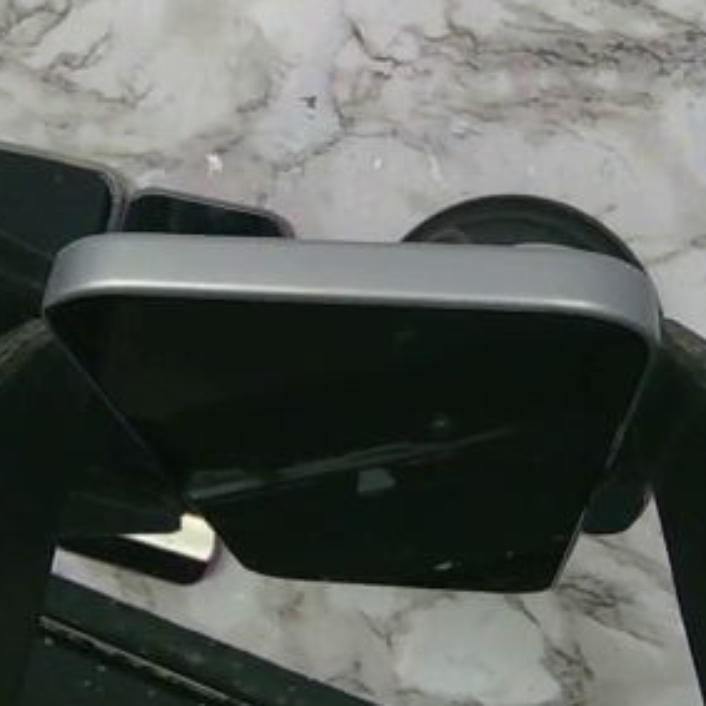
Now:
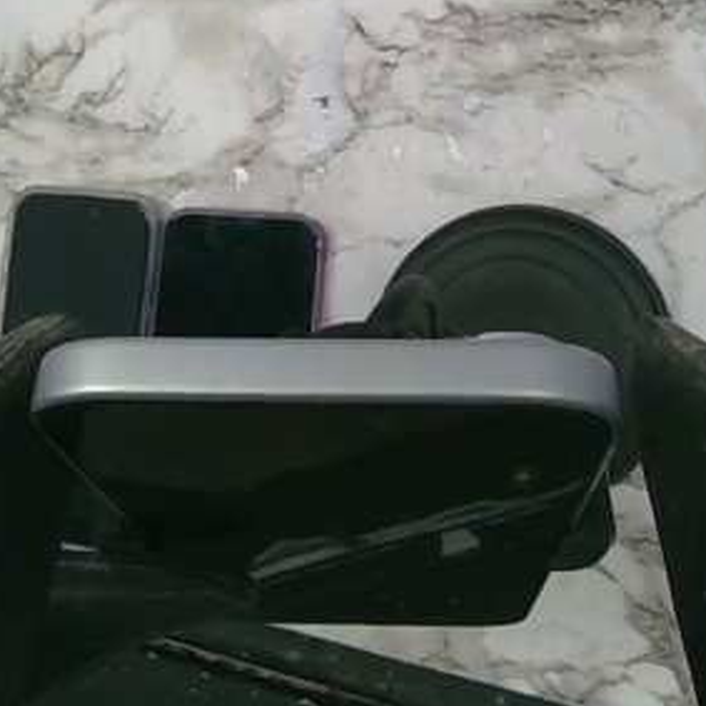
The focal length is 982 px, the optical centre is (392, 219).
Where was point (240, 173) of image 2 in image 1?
[214, 161]
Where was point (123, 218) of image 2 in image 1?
[86, 188]
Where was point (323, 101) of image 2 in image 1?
[309, 101]
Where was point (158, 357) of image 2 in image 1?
moved
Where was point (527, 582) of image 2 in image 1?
moved
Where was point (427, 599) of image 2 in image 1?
moved
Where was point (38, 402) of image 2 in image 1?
on the gripper
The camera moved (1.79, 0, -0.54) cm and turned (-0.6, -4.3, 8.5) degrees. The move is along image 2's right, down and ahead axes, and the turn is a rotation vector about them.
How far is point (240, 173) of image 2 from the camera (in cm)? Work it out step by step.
In image 1: (214, 161)
Lens distortion: small
Corrected for the turn = (214, 161) rotated by (0.6, 4.3, -8.5) degrees = (282, 173)
Shift in x = 282 − 240 = 42 px
Pixels from centre = 282 − 392 = -110 px
Depth = (focal length × move right − pixels from centre × move ahead) ÷ shift = (982 × 1.79 − (-110) × (-0.54)) ÷ 42 = (1757.78 − 59.4) ÷ 42 = 1698.38 ÷ 42 = 40.4 cm
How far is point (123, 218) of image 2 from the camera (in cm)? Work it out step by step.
In image 1: (86, 188)
Lens distortion: small
Corrected for the turn = (86, 188) rotated by (0.6, 4.3, -8.5) degrees = (163, 218)
Shift in x = 163 − 123 = 40 px
Pixels from centre = 163 − 392 = -229 px
Depth = (focal length × move right − pixels from centre × move ahead) ÷ shift = (982 × 1.79 − (-229) × (-0.54)) ÷ 40 = (1757.78 − 123.66) ÷ 40 = 1634.12 ÷ 40 = 40.9 cm
